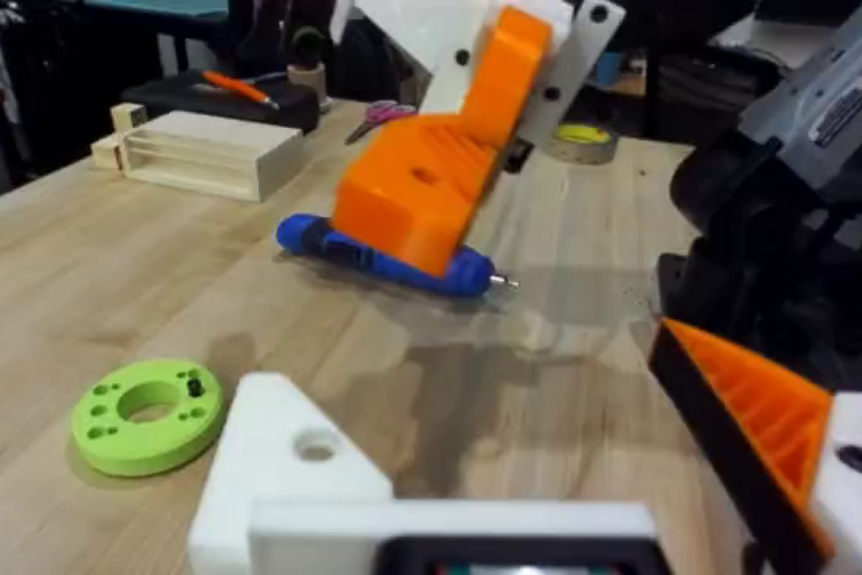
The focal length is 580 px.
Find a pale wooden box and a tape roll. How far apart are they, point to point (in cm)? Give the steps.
Pale wooden box: at (224, 157), depth ≈ 65.0 cm
Tape roll: at (581, 144), depth ≈ 78.8 cm
Difference in the image plane ≈ 44.9 cm
Depth difference = 78.8 - 65.0 = 13.8 cm
Distance = √(difference in the image plane² + depth difference²) = √(44.9² + 13.8²) = 47.0 cm
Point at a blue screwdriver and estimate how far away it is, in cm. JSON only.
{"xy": [305, 233], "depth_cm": 53.6}
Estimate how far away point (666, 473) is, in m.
0.356
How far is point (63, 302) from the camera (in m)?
0.484
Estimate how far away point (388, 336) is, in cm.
46.0
